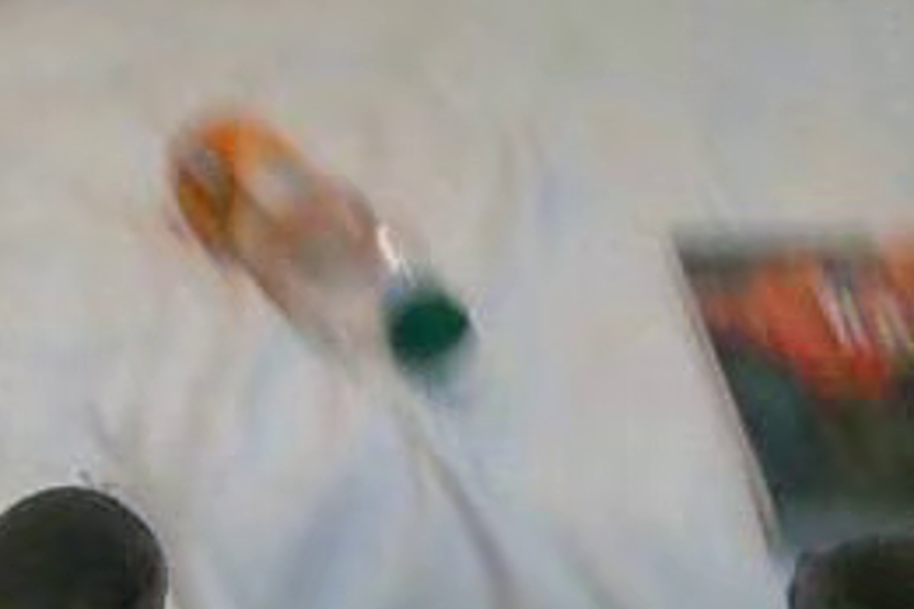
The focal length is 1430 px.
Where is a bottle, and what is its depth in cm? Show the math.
Pixel: (306, 236)
Edge pixels: (273, 301), (363, 198)
Apparent size = √((363 − 273)² + (301 − 198)²) = 137 px
True size ≈ 5.9 cm
Depth = focal length × true size ÷ apparent size = 1430 × 5.9 ÷ 137 = 61.6 cm
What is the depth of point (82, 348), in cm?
56.8
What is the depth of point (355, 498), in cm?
50.3
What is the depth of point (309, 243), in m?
0.591
